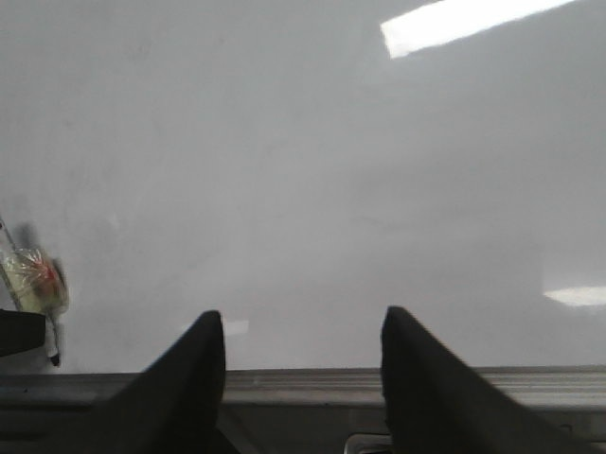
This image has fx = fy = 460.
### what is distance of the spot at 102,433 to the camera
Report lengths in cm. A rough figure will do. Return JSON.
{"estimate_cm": 6}

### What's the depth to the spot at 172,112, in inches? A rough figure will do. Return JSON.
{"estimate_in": 13}

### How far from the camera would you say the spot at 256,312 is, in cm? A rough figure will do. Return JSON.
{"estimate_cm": 29}

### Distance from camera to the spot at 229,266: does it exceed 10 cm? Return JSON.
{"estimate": true}

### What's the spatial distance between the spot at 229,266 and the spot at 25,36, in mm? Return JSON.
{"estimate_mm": 278}

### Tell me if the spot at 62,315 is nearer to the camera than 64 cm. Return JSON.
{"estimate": true}

